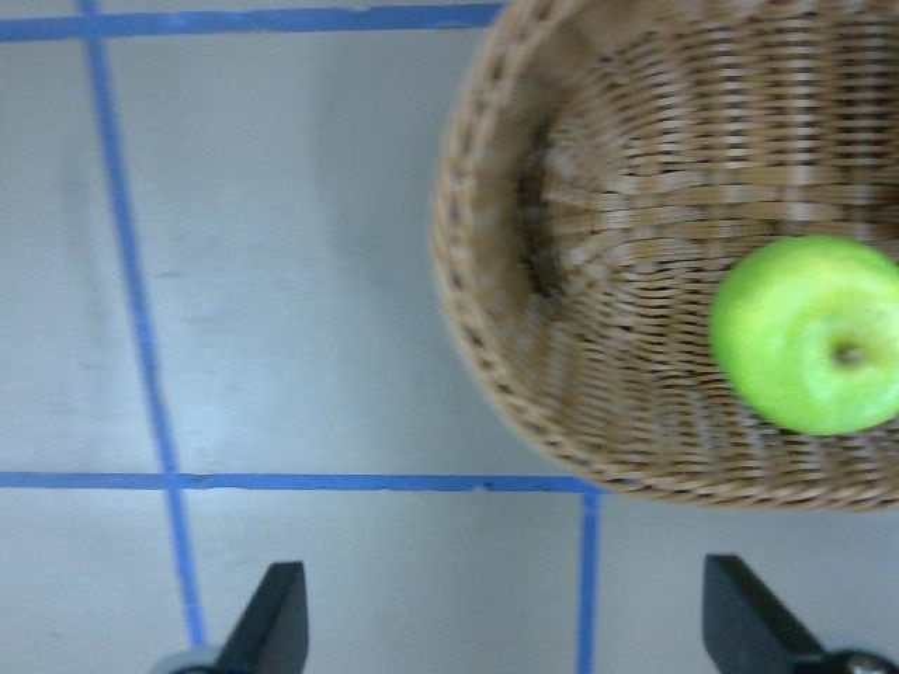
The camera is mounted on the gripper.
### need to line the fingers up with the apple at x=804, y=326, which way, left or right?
right

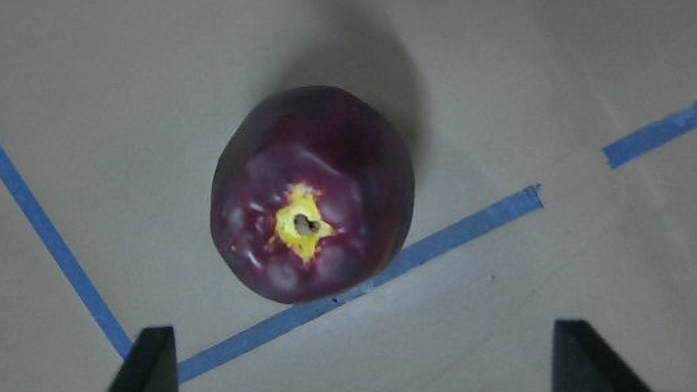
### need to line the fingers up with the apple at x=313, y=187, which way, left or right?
left

